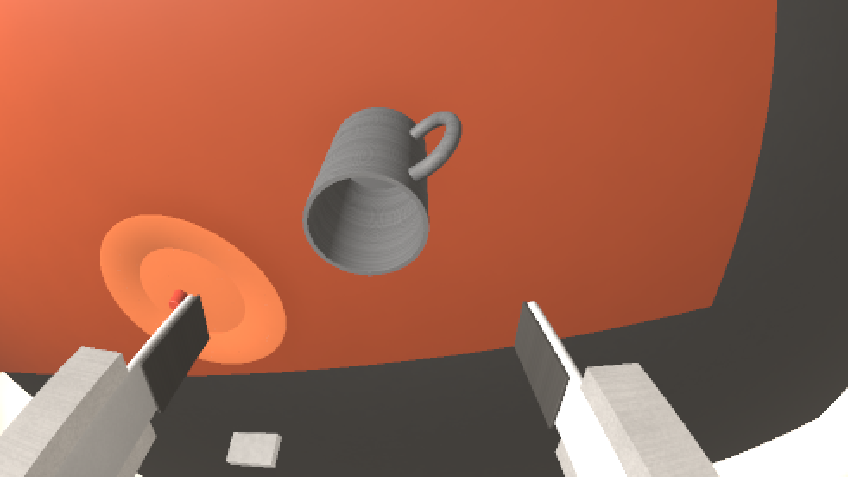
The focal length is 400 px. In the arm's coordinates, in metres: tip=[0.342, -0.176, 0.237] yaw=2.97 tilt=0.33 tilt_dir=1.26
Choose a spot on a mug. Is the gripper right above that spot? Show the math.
Mug: at (373, 208)
Where the gripper would land: (392, 100)
Gap right in the image ~ -0.011 m
Gap up in the image ~ -0.077 m
Image right, in the arm's axes = (cos(yaw), sin(yaw)) = (cos(2.97), sin(2.97)) = (-0.985, 0.171)
Image up, in the arm's axes = (-sin(yaw), cos(yaw)) = (-0.171, -0.985)
Move = gap right * image right + gap up * image up = -0.011 * (-0.985, 0.171) + (-0.077) * (-0.171, -0.985) = (0.024, 0.074) m
New position = tip + move = (0.342, -0.176) + (0.024, 0.074) = (0.366, -0.102) m
Length of the move = sqrt(0.024**2 + 0.074**2) = 0.078 m
Lined up (within 0.02 m)? 0.078 >= 0.02, so no
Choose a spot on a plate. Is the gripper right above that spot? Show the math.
Plate: at (194, 267)
Where the gripper would land: (392, 100)
Gap right in the image ~ -0.214 m
Gap up in the image ~ -0.176 m
Image right, in the arm's axes = (cos(yaw), sin(yaw)) = (cos(2.97), sin(2.97)) = (-0.985, 0.171)
Image up, in the arm's axes = (-sin(yaw), cos(yaw)) = (-0.171, -0.985)
Move = gap right * image right + gap up * image up = -0.214 * (-0.985, 0.171) + (-0.176) * (-0.171, -0.985) = (0.241, 0.137) m
New position = tip + move = (0.342, -0.176) + (0.241, 0.137) = (0.583, -0.039) m
Length of the move = sqrt(0.241**2 + 0.137**2) = 0.277 m
Lined up (within 0.02 m)? 0.277 >= 0.02, so no
